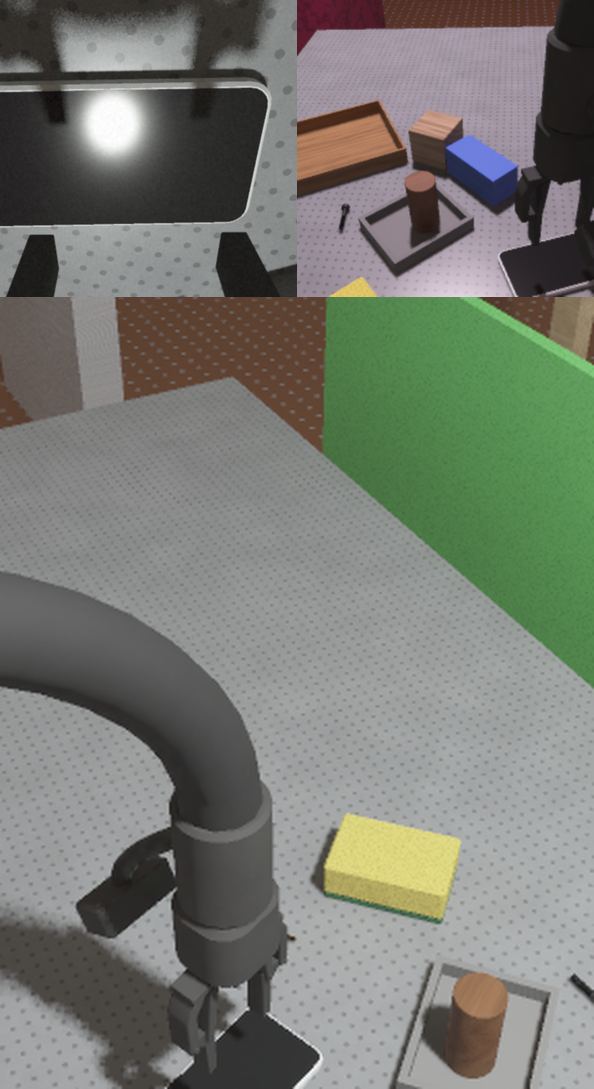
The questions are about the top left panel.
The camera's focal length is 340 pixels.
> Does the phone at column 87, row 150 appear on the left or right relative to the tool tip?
left
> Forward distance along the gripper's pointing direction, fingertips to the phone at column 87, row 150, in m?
~0.052 metres
